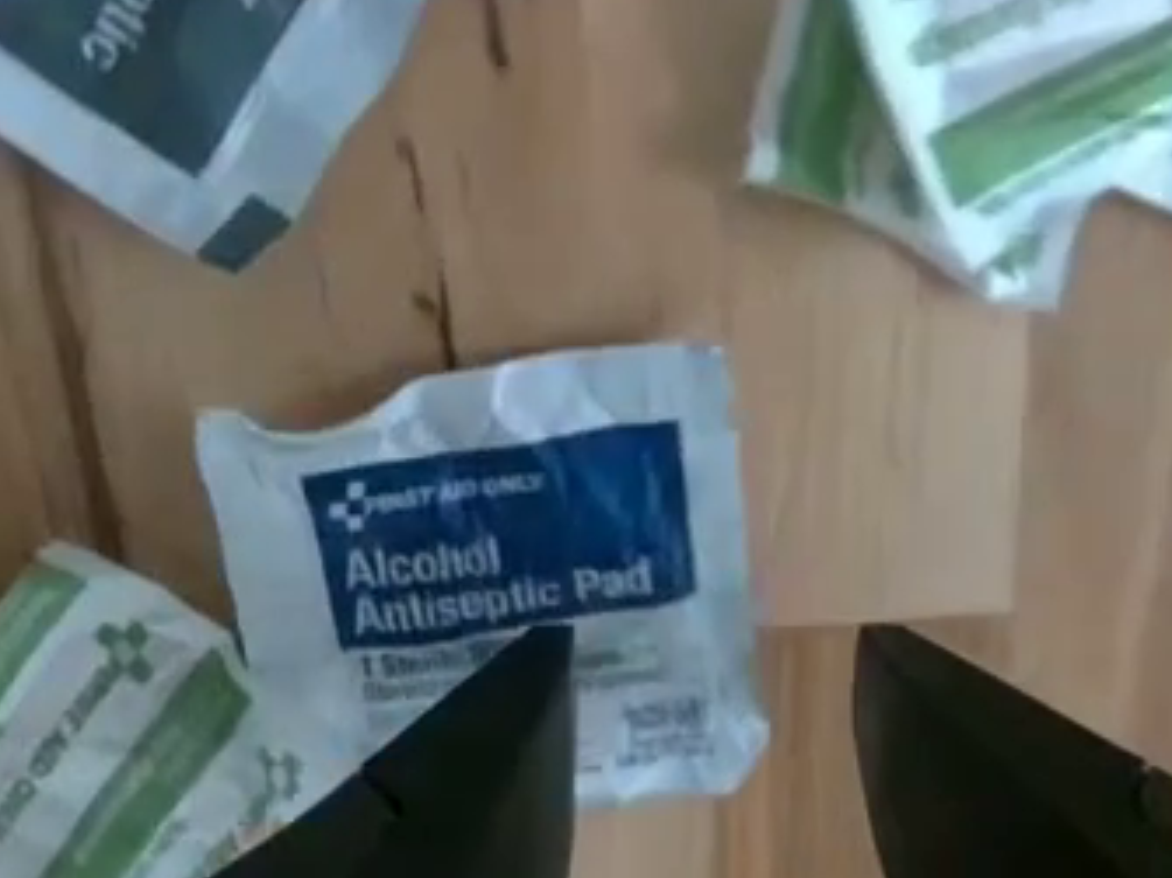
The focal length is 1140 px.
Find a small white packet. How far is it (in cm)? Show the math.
Location: (519, 505)
Edge pixels: (237, 616), (745, 562)
Span in pixels = √((745 − 237)² + (616 − 562)²) = 511 px
Actual span ≈ 4.9 cm
Depth = focal length × actual span ÷ span in pixels = 1140 × 4.9 ÷ 511 = 10.9 cm
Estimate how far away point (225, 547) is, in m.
0.105
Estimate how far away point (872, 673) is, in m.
0.098
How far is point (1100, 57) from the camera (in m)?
0.100
